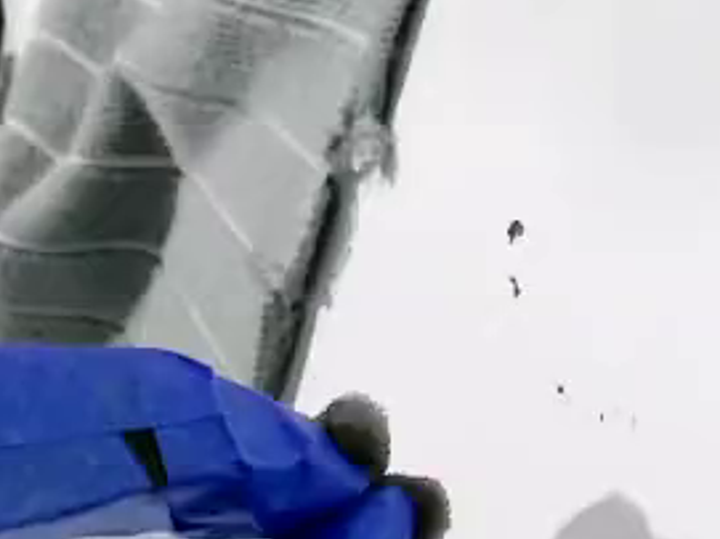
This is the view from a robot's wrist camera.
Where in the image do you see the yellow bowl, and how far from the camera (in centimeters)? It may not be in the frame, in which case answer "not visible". not visible
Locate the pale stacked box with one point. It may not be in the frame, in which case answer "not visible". not visible
